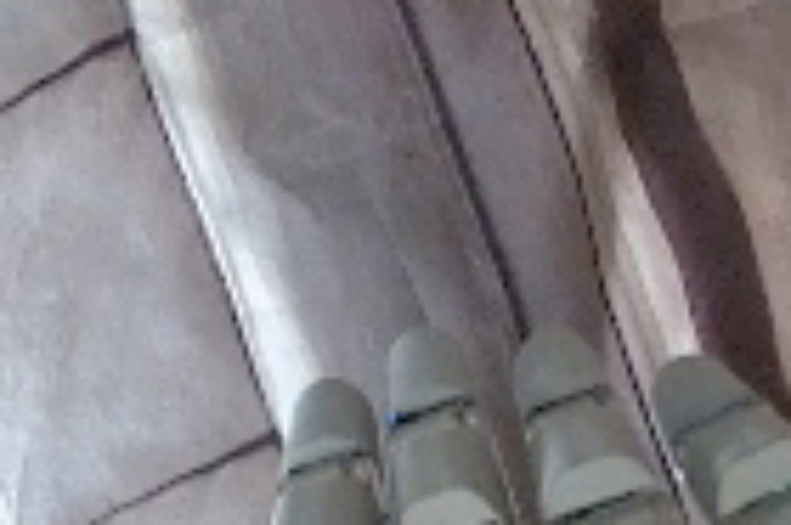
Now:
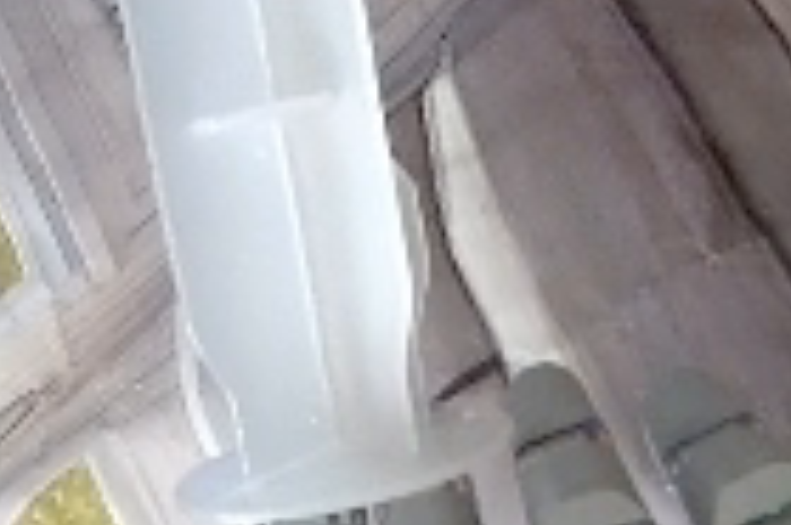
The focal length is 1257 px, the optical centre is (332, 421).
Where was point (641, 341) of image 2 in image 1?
[260, 36]
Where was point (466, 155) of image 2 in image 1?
out of view
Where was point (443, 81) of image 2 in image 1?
out of view
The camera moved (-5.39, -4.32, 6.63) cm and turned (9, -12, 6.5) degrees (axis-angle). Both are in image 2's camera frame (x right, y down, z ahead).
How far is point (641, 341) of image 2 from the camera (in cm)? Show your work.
Match in image 1: (260, 36)
Lens distortion: small, but non-square pixels can throw off triangulation
Depth by eye: about 54.3 cm
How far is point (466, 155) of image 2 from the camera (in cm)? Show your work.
Match in image 1: out of view, so can't triangulate
Depth by eye: about 59.9 cm
